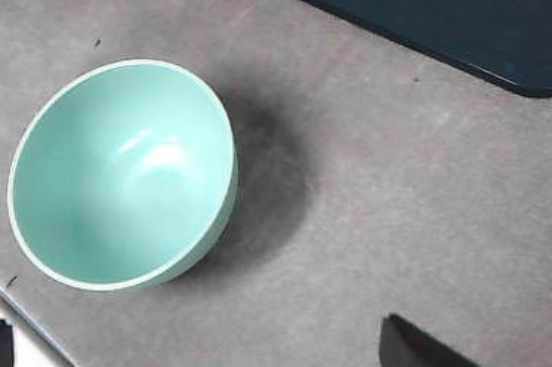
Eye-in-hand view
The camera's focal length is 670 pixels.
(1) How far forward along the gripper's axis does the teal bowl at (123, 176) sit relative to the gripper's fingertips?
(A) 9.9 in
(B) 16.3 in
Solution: (A)
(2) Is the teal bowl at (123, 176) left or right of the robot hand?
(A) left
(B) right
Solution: (A)
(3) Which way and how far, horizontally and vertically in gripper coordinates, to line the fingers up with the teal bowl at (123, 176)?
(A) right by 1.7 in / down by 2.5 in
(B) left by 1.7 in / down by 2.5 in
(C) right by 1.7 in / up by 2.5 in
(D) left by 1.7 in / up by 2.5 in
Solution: (B)
